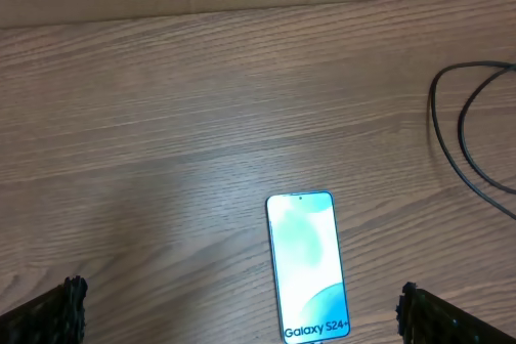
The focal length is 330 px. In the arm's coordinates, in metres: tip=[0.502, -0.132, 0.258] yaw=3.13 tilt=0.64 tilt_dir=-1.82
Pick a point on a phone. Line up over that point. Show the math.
Phone: pixel (311, 292)
Where the gripper would land: (199, 256)
Offset right in the picture ≈ 0.119 m
Offset up in the picture ≈ -0.037 m
Picture right, in the arm's axes = (cos(yaw), sin(yaw)) = (cos(3.13), sin(3.13)) = (-1.000, 0.012)
Picture up, in the arm's axes = (-sin(yaw), cos(yaw)) = (-0.012, -1.000)
Move = offset right × picture right + offset up × picture up = 0.119 × (-1.000, 0.012) + (-0.037) × (-0.012, -1.000) = (-0.119, 0.038) m
Goal = tip + move = (0.502, -0.132) + (-0.119, 0.038) = (0.383, -0.094) m
Length of the move = √((-0.119)² + 0.038²) = 0.125 m
Lined up before the move (within 0.02 m)? 0.125 ≥ 0.02, so no
